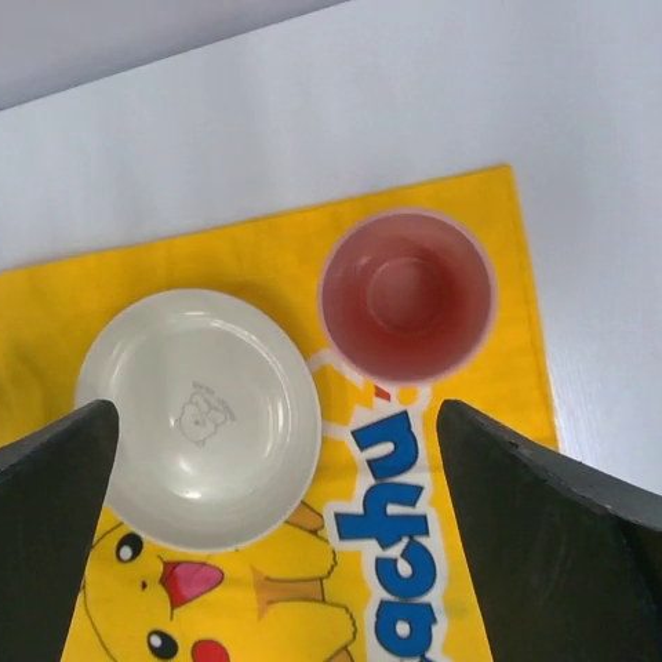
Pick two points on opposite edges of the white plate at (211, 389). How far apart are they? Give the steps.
Actual span ≈ 20.0 cm
Opposite edges: (162, 292), (242, 543)
Span in the image = √((242 - 162)² + (543 - 292)²) = 263 px
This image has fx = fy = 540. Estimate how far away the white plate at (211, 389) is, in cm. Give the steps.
Distance from the camera = focal length · actual span / span in the image = 540 · 20.0 / 263 = 41.1 cm
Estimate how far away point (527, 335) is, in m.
0.37
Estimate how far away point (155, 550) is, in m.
0.44
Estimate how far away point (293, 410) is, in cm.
40.5
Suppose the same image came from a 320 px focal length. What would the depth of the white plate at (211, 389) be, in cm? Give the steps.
Distance from the camera = focal length · actual span / span in the image = 320 · 20.0 / 263 = 24.3 cm
